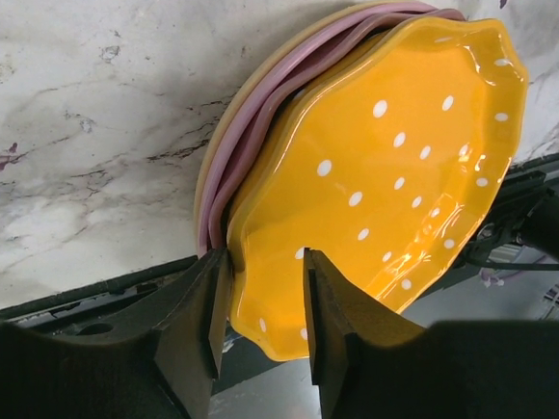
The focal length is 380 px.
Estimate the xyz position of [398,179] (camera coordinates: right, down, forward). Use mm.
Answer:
(64, -16, 202)

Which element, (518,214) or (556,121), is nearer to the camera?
(556,121)

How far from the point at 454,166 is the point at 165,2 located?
0.591 feet

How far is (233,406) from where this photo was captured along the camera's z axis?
1.102ft

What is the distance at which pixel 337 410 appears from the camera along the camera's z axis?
0.233ft

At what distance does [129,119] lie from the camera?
0.539ft

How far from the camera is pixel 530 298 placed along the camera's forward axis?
0.648 metres

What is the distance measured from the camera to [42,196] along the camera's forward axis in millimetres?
163

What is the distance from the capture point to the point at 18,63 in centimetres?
13.5

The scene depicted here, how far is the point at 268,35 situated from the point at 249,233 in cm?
9.3

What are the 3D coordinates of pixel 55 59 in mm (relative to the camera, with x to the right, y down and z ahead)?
(-83, -56, 139)

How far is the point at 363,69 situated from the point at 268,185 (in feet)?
0.173

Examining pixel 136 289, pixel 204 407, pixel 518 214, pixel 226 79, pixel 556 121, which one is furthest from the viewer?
pixel 518 214

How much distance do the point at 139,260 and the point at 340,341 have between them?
16.6cm

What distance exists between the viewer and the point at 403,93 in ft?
0.551

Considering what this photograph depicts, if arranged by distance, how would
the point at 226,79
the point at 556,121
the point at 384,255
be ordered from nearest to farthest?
1. the point at 226,79
2. the point at 384,255
3. the point at 556,121

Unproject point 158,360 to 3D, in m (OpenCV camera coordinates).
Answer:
(-0.021, 0.026, 0.065)

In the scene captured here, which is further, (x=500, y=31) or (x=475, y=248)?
(x=475, y=248)

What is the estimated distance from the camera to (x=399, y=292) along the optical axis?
259mm

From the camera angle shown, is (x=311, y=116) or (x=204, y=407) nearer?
(x=204, y=407)

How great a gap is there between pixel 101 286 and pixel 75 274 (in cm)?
1.7

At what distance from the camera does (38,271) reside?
180 mm

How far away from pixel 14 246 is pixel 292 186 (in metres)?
0.127
